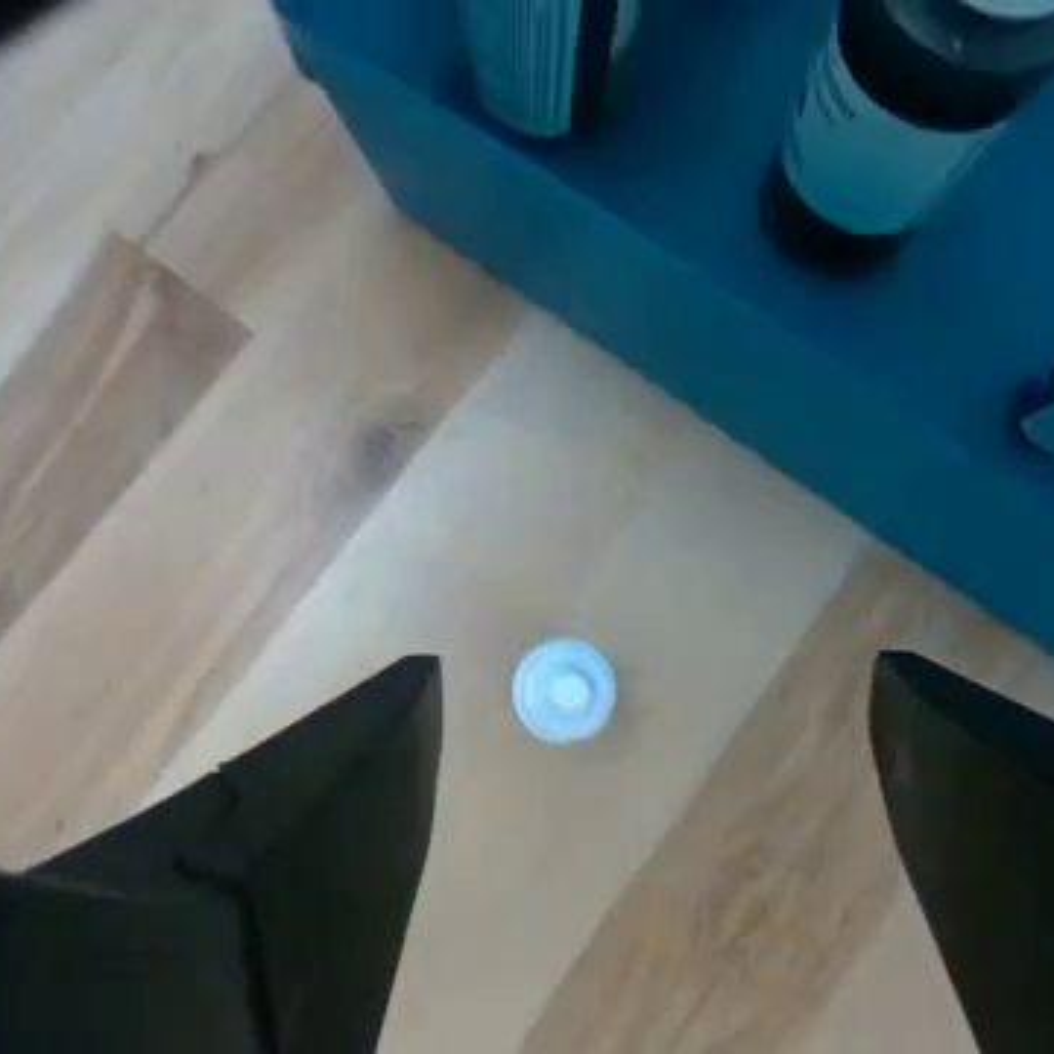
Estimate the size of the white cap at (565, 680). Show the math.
Real span ≈ 1.8 cm
Edges: (565, 639), (565, 745)
Apparent span = 745 - 639 = 106 px
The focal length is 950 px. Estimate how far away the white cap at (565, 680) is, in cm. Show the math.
Depth = focal length · real span / apparent span = 950 · 1.8 / 106 = 16.1 cm
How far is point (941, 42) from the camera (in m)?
0.138
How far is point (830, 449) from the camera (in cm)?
17.3
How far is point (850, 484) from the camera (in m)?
0.184
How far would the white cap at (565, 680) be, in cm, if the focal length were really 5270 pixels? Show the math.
Depth = focal length · real span / apparent span = 5270 · 1.8 / 106 = 89.5 cm
